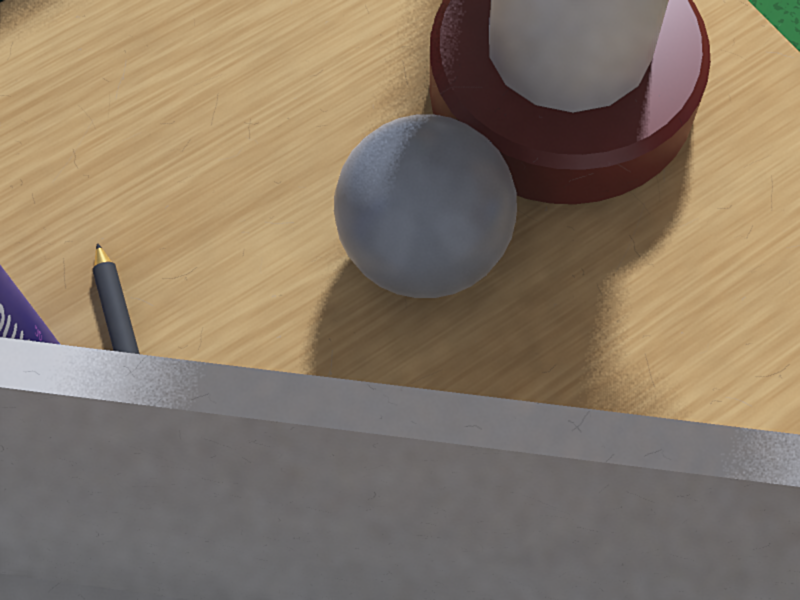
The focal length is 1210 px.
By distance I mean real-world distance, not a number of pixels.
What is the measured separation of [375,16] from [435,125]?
0.378 ft

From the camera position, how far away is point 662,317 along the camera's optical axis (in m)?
0.46

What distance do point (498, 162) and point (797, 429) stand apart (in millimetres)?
146

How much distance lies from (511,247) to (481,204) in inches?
2.39

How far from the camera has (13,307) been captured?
0.38 metres

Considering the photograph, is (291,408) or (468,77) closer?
(291,408)

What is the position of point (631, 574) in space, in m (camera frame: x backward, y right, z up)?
(-0.286, 0.055, -0.065)

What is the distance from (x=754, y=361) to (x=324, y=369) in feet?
0.53

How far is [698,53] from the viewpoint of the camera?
0.46 meters

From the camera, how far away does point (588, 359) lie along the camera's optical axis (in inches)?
17.77

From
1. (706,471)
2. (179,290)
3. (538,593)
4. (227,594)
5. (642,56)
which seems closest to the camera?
(706,471)

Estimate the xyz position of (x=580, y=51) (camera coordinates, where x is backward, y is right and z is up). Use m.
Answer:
(-0.420, 0.063, 0.086)

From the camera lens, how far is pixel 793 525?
0.23 m

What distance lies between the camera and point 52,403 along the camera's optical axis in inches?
8.76

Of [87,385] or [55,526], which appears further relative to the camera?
[55,526]

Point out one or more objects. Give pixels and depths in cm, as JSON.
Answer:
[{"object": "ball", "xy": [425, 206], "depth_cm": 40.8}]

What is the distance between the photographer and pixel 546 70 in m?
0.43

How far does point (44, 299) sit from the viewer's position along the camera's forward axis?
0.47m
